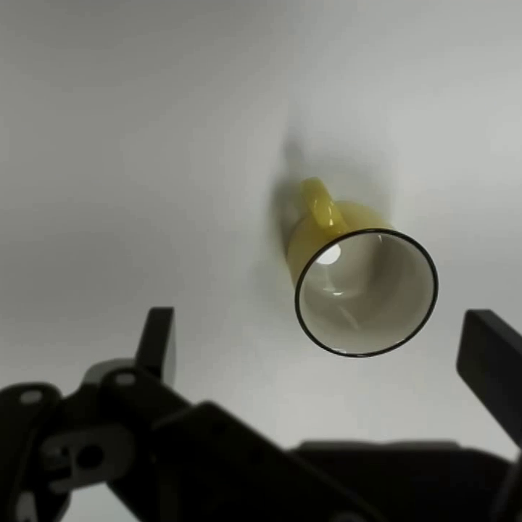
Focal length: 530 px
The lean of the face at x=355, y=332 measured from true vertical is 0°.
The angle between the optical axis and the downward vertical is 24°.
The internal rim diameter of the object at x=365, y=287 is 0.09 m.
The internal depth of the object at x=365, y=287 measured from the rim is 0.09 m.
